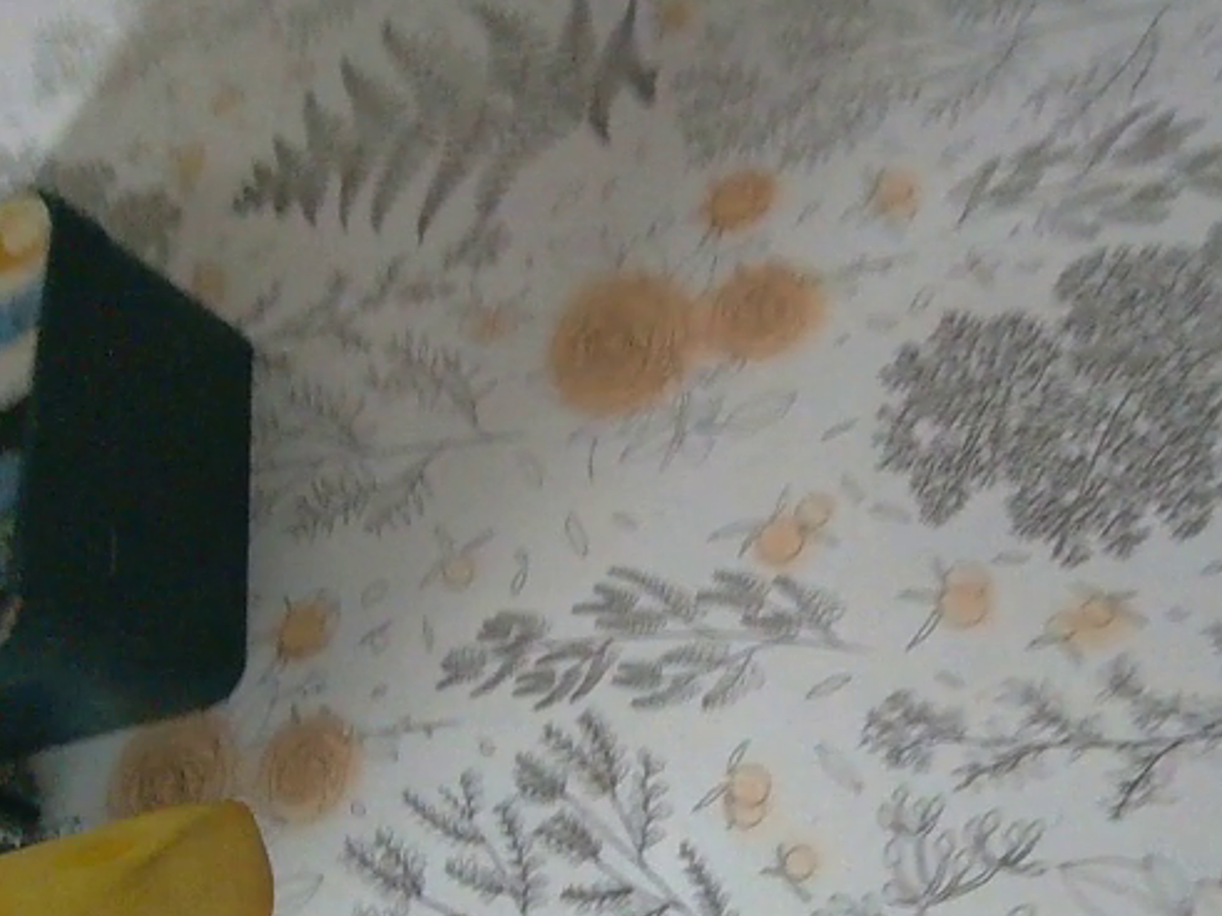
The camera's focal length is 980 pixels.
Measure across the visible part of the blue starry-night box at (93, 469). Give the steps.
Actual span ≈ 13.4 cm
Endpoints: (93, 225), (93, 733)
Apparent span = 733 − 225 = 508 px
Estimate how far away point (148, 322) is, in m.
0.25
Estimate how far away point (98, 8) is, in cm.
39.7
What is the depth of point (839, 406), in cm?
25.8
